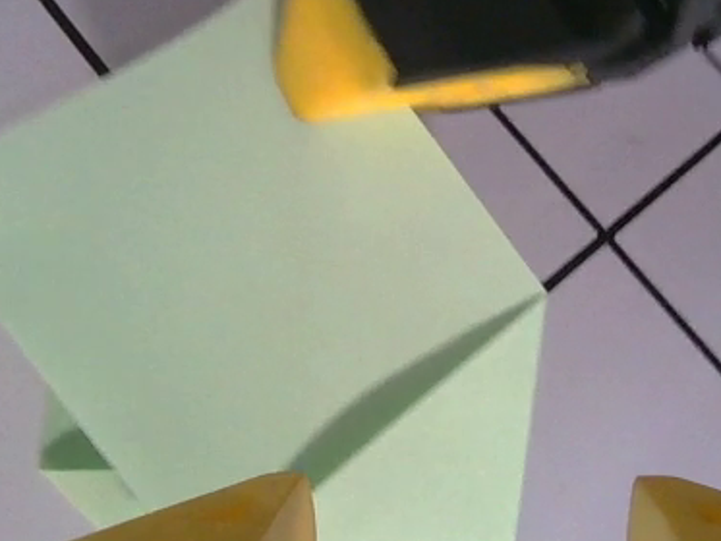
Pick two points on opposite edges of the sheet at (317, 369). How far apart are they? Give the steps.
Actual size: about 12.2 cm
Edges: (75, 507), (519, 255)
Size in pixels = sqrt((519 - 75)^2 + (507 - 255)^2) = 511 px
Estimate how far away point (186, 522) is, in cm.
7.6
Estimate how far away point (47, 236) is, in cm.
16.0
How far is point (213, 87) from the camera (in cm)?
17.2
